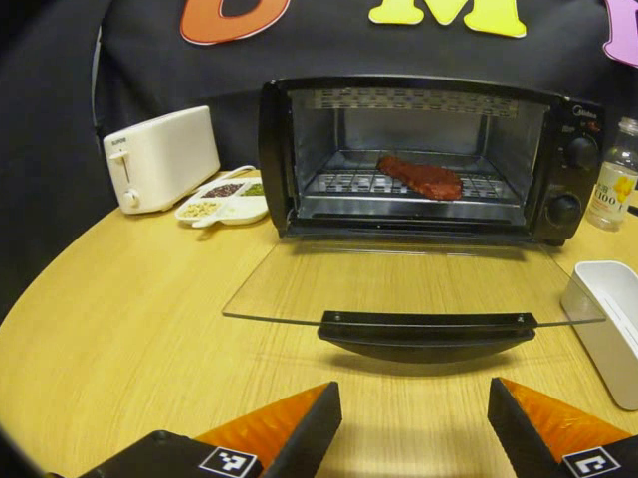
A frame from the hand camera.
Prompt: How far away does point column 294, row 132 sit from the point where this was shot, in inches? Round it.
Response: 12 inches

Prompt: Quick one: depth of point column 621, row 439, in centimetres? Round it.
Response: 4 centimetres

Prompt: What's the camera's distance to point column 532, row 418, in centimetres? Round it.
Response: 8 centimetres

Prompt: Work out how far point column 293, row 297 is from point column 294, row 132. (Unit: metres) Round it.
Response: 0.18 metres

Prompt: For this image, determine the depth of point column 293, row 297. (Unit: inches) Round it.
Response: 11 inches

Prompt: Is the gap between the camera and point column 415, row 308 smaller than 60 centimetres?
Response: yes

